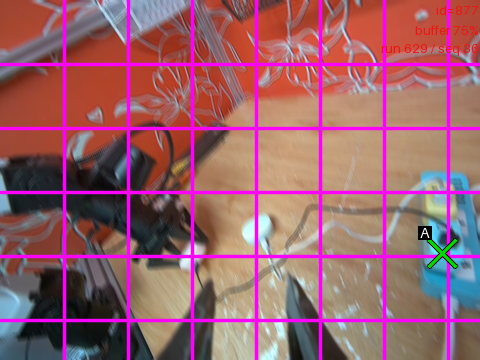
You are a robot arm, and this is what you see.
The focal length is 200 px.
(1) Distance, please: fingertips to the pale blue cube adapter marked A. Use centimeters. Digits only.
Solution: 21.0
